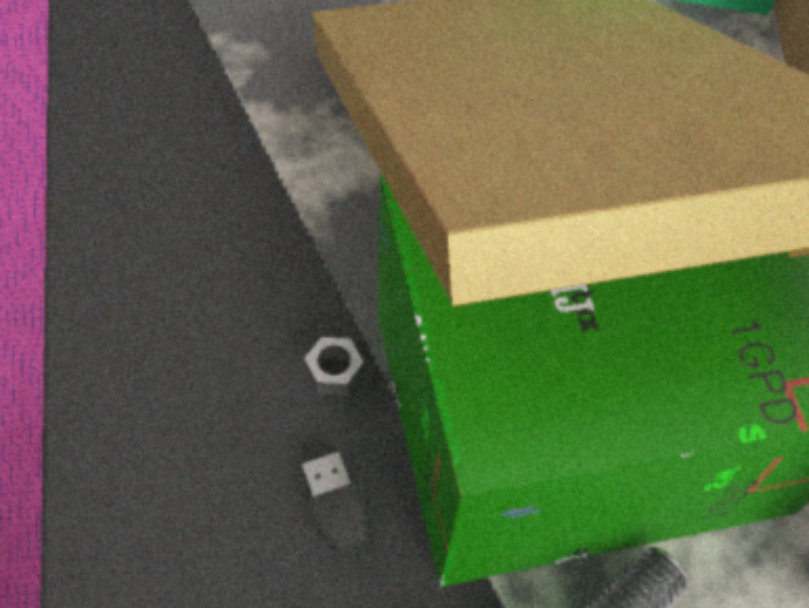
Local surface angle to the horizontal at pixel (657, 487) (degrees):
90
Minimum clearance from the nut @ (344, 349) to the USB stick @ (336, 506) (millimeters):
23
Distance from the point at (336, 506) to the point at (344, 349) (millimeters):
54
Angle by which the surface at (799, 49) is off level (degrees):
90
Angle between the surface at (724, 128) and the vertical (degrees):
57
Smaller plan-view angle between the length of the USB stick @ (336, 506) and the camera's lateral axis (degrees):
69
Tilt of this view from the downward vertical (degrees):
31
